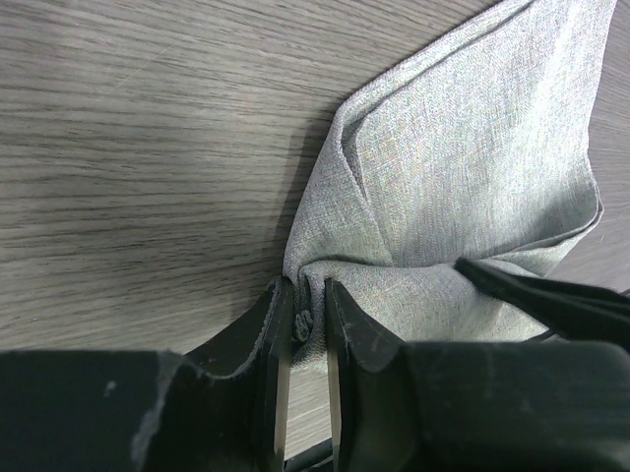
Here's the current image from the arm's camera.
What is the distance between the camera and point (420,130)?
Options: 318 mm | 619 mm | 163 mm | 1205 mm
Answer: 163 mm
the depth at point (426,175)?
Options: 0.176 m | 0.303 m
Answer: 0.176 m
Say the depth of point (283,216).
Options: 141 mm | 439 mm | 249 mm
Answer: 141 mm
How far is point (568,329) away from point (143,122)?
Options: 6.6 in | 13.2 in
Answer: 6.6 in
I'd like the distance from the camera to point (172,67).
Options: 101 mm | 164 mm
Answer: 101 mm
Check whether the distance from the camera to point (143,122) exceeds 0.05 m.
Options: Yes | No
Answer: Yes
